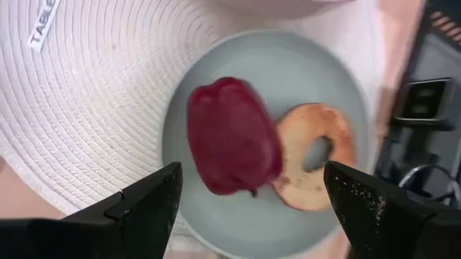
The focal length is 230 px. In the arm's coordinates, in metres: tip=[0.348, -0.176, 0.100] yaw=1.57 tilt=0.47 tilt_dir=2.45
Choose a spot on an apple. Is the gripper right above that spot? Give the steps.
Apple: pixel (234, 137)
Where the gripper would land: (225, 160)
Gap right in the picture ≈ 0.006 m
Gap up in the picture ≈ 0.016 m
Picture right, in the arm's axes = (cos(yaw), sin(yaw)) = (cos(1.57), sin(1.57)) = (0.001, 1.000)
Picture up, in the arm's axes = (-sin(yaw), cos(yaw)) = (-1.000, 0.001)
Move = gap right × picture right + gap up × picture up = 0.006 × (0.001, 1.000) + 0.016 × (-1.000, 0.001) = (-0.016, 0.006) m
New position = tip + move = (0.348, -0.176) + (-0.016, 0.006) = (0.332, -0.170) m
Length of the move = √((-0.016)² + 0.006²) = 0.017 m
Lined up (within 0.02 m)? 0.017 < 0.02, so yes
